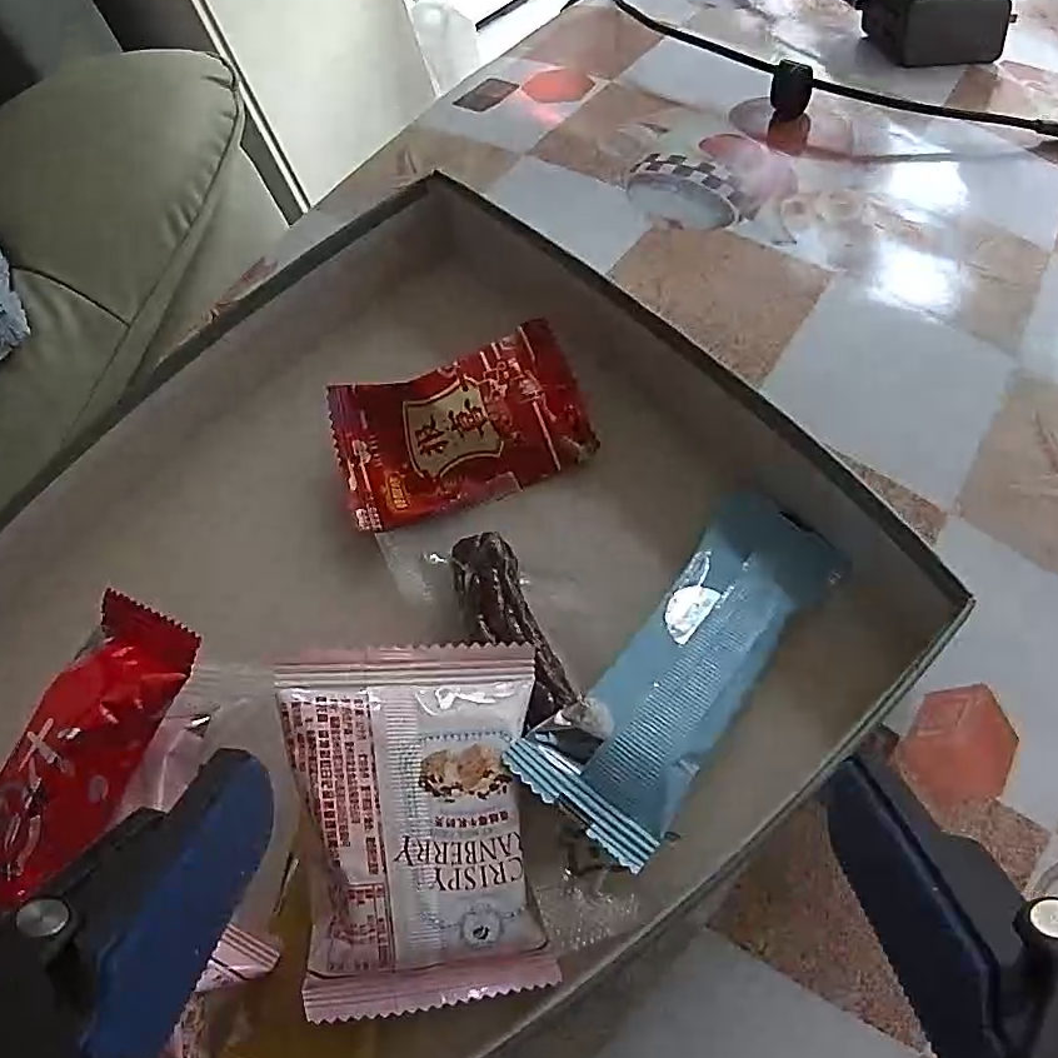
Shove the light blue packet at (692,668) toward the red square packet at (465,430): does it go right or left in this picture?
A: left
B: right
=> A
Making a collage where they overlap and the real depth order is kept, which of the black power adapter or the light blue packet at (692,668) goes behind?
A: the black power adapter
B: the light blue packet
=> A
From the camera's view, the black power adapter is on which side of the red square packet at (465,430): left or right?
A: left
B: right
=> B
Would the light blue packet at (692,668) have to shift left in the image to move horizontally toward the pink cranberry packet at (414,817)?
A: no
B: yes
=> B
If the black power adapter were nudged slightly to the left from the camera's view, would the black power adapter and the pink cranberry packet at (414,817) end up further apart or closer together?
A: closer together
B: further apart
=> A
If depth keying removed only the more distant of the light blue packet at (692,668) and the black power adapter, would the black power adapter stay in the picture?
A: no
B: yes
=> A
